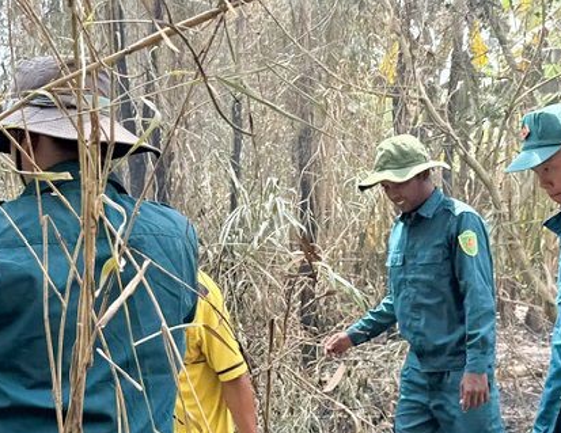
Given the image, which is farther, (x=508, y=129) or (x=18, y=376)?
(x=508, y=129)

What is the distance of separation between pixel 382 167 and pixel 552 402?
170 cm

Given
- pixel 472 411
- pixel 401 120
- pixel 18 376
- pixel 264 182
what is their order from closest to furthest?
pixel 18 376
pixel 472 411
pixel 264 182
pixel 401 120

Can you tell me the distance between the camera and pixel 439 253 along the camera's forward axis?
18.5 feet

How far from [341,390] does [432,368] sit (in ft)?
4.80

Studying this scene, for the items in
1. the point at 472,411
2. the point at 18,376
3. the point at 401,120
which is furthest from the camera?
the point at 401,120

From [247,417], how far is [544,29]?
22.1 ft

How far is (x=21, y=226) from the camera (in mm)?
2454

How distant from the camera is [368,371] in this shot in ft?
23.9

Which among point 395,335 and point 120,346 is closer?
point 120,346

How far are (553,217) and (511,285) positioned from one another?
20.8ft

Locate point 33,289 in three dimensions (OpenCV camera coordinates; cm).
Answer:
(-50, 15, 242)

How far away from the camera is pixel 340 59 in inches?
346

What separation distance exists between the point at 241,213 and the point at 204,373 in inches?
123

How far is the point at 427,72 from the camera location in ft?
31.3

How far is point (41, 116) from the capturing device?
253cm

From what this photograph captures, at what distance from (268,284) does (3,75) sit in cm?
217

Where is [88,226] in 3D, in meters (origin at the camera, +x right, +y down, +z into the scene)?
(-0.24, 0.01, 1.51)

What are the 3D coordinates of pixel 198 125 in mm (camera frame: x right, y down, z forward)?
(-499, -552, 7392)

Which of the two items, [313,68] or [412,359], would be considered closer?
[412,359]

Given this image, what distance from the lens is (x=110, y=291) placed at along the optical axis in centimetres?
236

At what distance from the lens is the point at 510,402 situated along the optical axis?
9.02 meters

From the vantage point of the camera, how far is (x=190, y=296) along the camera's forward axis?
278cm
